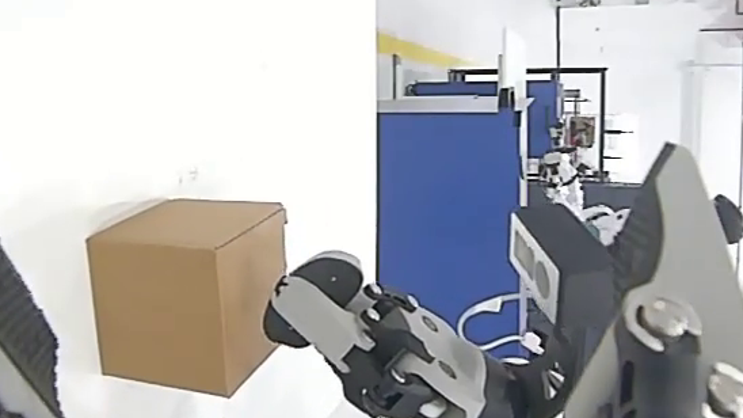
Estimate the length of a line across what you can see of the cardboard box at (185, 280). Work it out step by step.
Real size ≈ 10.4 cm
Opposite edges: (180, 386), (189, 199)
Apparent size = √((189 − 180)² + (386 − 199)²) = 187 px
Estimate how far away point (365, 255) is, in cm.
77.0
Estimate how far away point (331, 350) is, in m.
0.314
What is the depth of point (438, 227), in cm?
133.8
